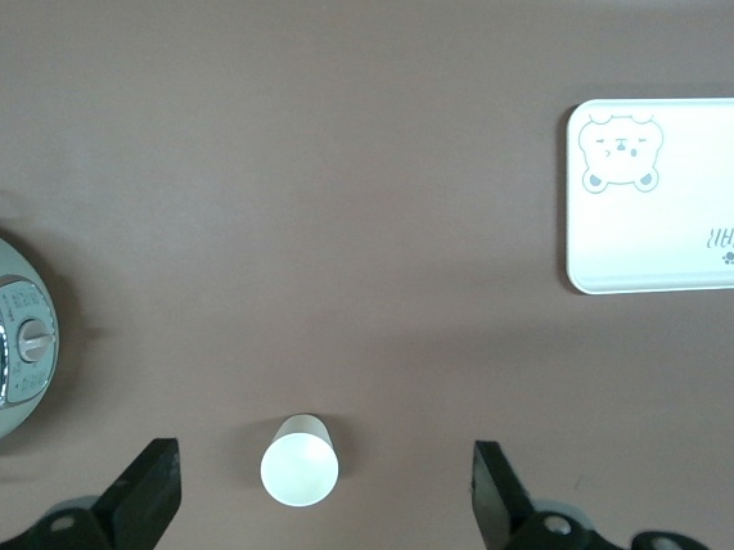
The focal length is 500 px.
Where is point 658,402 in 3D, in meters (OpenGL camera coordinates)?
(0.356, -0.157, -0.610)

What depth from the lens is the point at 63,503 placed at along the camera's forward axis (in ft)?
1.812

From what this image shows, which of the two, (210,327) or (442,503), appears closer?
(210,327)

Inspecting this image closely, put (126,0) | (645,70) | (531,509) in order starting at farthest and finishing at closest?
1. (645,70)
2. (126,0)
3. (531,509)

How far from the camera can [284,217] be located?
0.553 meters

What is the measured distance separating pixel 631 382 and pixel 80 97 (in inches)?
27.88

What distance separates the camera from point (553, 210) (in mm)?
580

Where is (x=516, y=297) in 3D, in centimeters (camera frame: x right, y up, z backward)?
(17.4, -2.6, -58.4)

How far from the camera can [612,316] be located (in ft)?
1.955

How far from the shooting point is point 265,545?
577 mm

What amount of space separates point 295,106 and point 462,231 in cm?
23.3

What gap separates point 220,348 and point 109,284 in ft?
0.458

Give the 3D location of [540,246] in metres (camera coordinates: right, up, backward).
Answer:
(0.201, 0.033, -0.582)

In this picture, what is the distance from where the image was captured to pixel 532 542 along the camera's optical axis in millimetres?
99

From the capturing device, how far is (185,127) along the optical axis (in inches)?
21.09

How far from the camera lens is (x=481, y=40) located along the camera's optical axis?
55.9 cm

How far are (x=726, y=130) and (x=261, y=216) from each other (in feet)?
1.811

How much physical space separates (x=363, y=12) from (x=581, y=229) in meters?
0.347

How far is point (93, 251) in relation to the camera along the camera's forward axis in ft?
1.759

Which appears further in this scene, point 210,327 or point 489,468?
point 210,327

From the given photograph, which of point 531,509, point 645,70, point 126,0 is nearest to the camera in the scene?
point 531,509

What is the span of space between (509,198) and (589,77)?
0.544 feet
